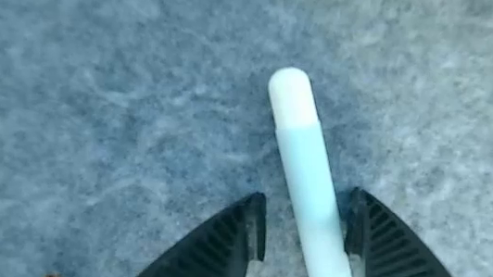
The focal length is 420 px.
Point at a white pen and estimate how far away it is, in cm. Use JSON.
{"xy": [300, 143], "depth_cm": 11.5}
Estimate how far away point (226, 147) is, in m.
0.123
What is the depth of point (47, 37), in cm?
11.8
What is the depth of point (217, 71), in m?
0.119
